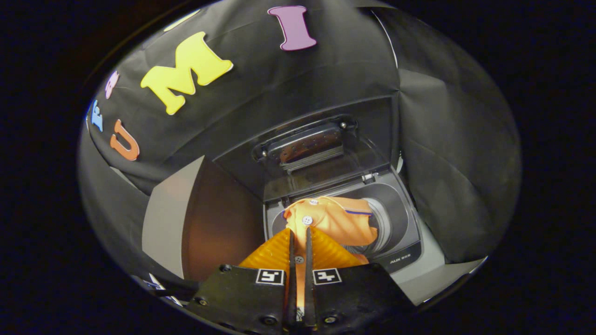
> Estimate the distance from the camera to the small top-loading washing machine at 400,232. (in m)
about 0.240 m
> Assess if the brown panel at 219,218 is at a larger distance from the camera than the orange garment at 335,221. Return a boolean.
true
> Which of these two is further from the camera: the point at 416,202, the point at 365,190?
the point at 416,202
> is the point at 195,251 more distant from the lens than the point at 261,214
Return a boolean.
false
> Does the point at 227,252 lie farther from the camera than the point at 226,189? Return a boolean.
false
> distance camera the point at 188,177
(in m)
about 0.257 m
